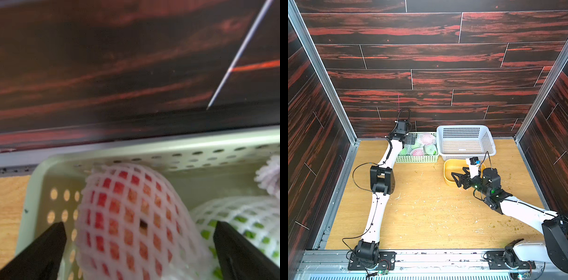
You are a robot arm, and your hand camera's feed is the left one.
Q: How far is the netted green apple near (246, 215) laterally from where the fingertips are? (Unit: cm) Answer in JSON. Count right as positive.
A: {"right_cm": 7.5}
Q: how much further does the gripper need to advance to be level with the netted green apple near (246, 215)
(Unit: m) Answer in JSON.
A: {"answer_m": 0.013}
